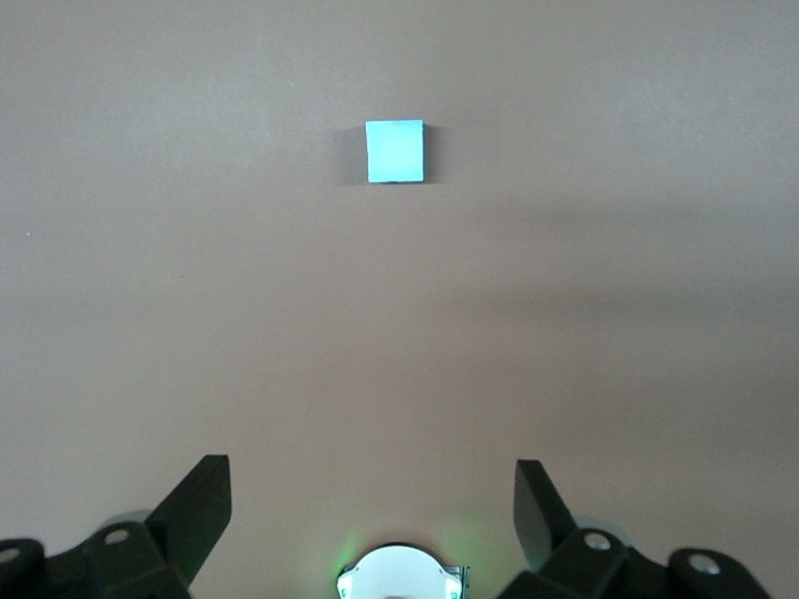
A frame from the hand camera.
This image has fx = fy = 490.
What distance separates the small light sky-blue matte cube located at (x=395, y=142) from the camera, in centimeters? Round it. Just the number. 50
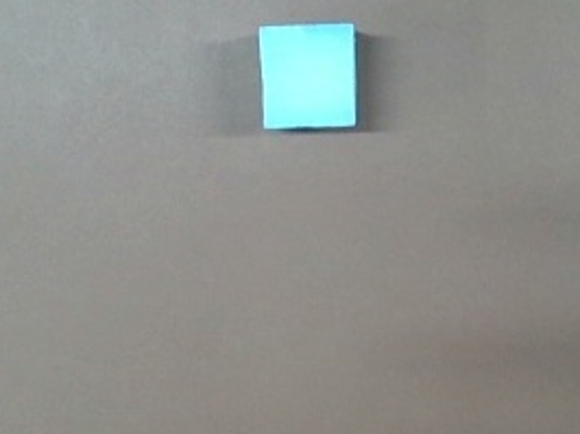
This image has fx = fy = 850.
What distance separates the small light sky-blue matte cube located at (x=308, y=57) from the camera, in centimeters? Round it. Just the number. 52
